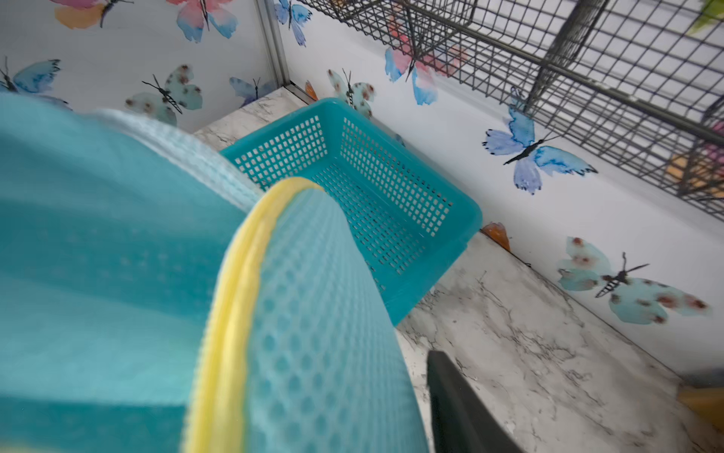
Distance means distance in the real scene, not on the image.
(1) how far is it pixel [545, 182] to pixel [443, 305]
Roughly is fine.
Solution: 0.22 meters.
(2) How much more distant from the viewpoint is pixel [161, 20] than pixel [578, 353]? Roughly is fine.
Solution: 0.12 meters.
(3) Looking at this photo, what's the depth of pixel [531, 334]? Roughly is fine.
Solution: 0.37 meters.
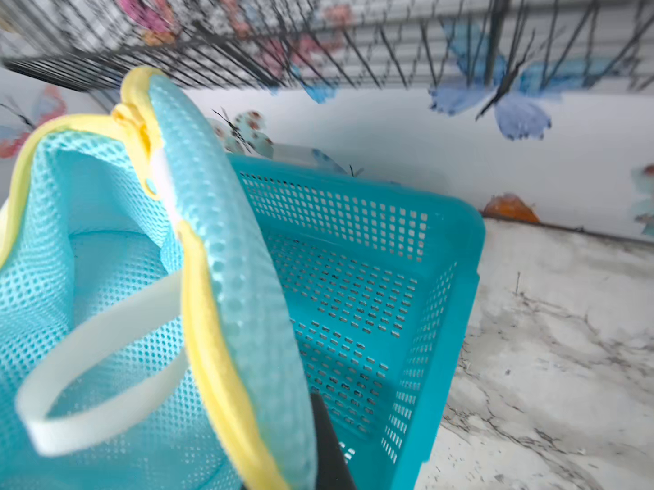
(4) how far is it pixel [138, 214] to pixel [578, 94]
Roughly is fine.
Solution: 0.34 meters.
(5) How much more distant from the viewpoint is pixel [406, 253] than pixel [578, 94]? Roughly is fine.
Solution: 0.10 meters.
(6) Looking at this photo, what's the depth of pixel [138, 214]? Roughly is fine.
Solution: 0.14 meters.
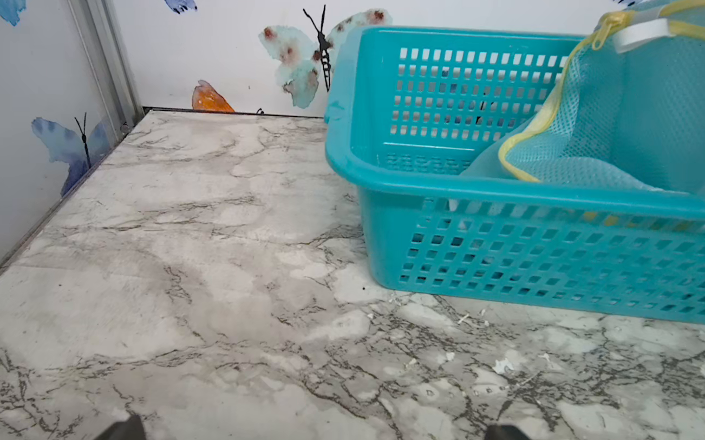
(7) how far is it pixel [380, 418] to pixel [6, 400]
Roughly is fine.
Solution: 0.20 meters.
(8) Looking at this photo, what's the depth of pixel [482, 279]? Roughly is fine.
Solution: 0.23 meters.
